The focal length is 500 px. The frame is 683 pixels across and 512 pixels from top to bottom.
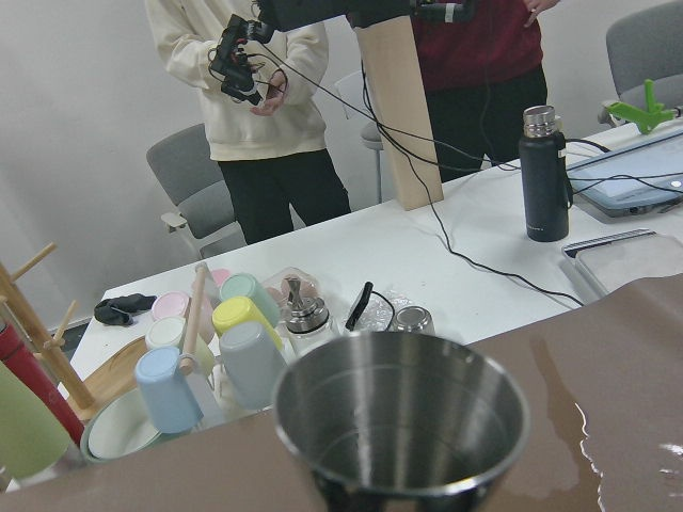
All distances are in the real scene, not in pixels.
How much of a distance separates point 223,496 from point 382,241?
0.658 metres

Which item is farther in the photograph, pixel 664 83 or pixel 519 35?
pixel 664 83

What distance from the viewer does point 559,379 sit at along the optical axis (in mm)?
469

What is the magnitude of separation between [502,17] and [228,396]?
1.203 m

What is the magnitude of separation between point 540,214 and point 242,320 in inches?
21.22

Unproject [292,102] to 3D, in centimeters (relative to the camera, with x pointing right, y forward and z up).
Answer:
(-13.5, 136.7, 43.0)

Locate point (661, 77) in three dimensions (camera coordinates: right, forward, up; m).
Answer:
(1.150, 1.778, 0.655)

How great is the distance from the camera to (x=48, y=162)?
2.090 m

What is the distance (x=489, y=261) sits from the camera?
0.862 meters

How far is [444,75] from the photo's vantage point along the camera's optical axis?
138.4 cm

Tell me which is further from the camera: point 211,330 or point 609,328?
point 211,330

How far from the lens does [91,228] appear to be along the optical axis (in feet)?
7.400

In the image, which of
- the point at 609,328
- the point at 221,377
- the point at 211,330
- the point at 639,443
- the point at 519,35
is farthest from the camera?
the point at 519,35

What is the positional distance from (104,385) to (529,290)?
69.6 cm

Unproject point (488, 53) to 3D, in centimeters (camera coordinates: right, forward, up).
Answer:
(39.7, 134.6, 55.7)

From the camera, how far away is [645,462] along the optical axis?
0.379m

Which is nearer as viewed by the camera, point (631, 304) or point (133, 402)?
point (631, 304)

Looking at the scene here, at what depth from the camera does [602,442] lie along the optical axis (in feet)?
1.320

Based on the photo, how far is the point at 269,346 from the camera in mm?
568

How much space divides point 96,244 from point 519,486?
2303 mm

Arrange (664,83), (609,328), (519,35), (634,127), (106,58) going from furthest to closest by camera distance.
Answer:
(106,58) → (664,83) → (519,35) → (634,127) → (609,328)

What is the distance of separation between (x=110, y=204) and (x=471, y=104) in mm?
1636

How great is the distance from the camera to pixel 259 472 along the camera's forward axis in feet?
1.524
